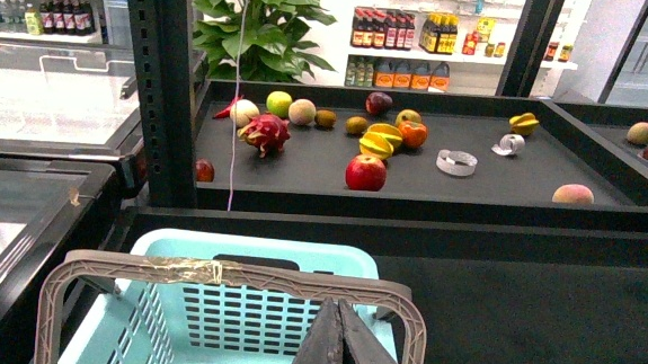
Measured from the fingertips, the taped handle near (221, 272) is 22.5 centimetres away.
